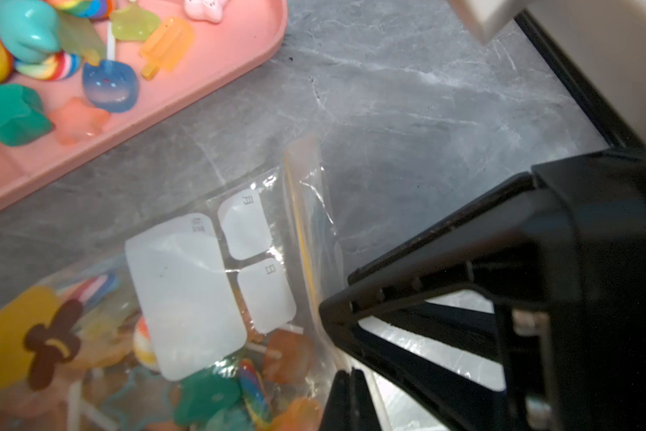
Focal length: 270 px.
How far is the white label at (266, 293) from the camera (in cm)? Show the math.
Real span ≈ 2.6 cm
Edge pixels: (256, 263), (278, 326)
Span in the image = √((278 - 256)² + (326 - 263)²) = 67 px
Distance from the camera = focal length · real span / span in the image = 270 · 2.6 / 67 = 10.5 cm
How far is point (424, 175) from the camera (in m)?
0.17
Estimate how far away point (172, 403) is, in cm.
8.8
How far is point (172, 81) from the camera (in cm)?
13.5
